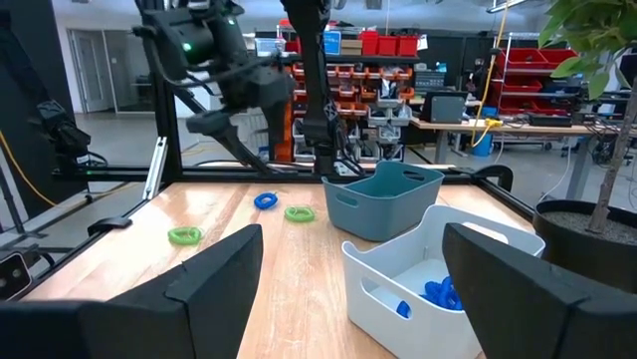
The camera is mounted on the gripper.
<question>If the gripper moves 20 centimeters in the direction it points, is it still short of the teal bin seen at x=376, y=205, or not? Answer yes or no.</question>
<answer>Yes</answer>
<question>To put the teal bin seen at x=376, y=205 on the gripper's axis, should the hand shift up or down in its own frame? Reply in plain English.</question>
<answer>In the gripper frame, pointing straight at the teal bin seen at x=376, y=205 requires the gripper to move down.</answer>
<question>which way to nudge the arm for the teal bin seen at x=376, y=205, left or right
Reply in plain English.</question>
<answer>The teal bin seen at x=376, y=205 is positioned to the gripper's right.</answer>
